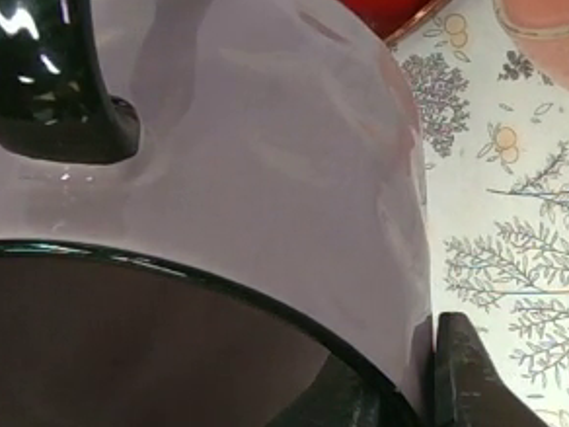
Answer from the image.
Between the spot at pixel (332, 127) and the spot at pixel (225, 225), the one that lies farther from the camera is the spot at pixel (332, 127).
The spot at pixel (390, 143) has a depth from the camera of 5.5 in.
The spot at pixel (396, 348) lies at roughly 4.3 in from the camera.
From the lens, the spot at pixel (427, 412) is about 4.1 in away.
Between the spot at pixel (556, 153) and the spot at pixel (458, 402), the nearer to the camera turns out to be the spot at pixel (458, 402).
